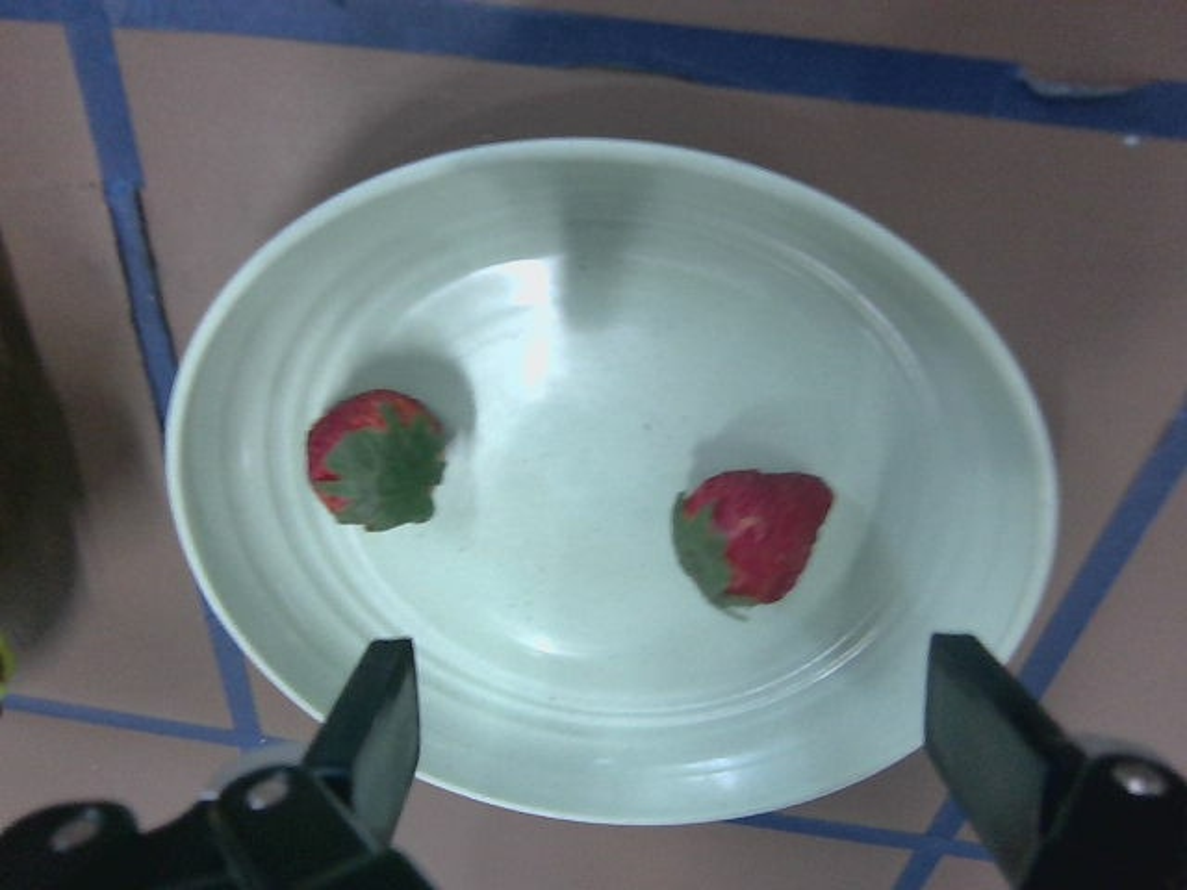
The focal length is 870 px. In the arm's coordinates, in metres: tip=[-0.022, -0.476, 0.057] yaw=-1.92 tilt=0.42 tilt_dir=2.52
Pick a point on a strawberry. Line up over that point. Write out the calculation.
Strawberry: at (744, 529)
Where the gripper would land: (687, 473)
Error right in the image ≈ 0.013 m
Error up in the image ≈ -0.004 m
Image right, in the arm's axes = (cos(yaw), sin(yaw)) = (cos(-1.92), sin(-1.92)) = (-0.342, -0.940)
Image up, in the arm's axes = (-sin(yaw), cos(yaw)) = (0.940, -0.342)
Move = error right × image right + error up × image up = 0.013 × (-0.342, -0.940) + (-0.004) × (0.940, -0.342) = (-0.008, -0.011) m
Goal = tip + move = (-0.022, -0.476) + (-0.008, -0.011) = (-0.030, -0.487) m
Distance to move = √((-0.008)² + (-0.011)²) = 0.014 m
Already lined up (within 0.02 m)? 0.014 < 0.02, so yes
